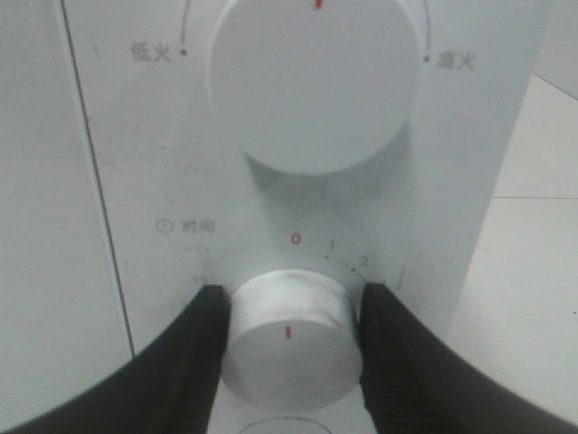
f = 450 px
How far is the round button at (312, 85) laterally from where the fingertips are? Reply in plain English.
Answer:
3 mm to the right.
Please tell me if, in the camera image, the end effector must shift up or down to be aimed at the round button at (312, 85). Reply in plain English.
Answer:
Move up in the image.
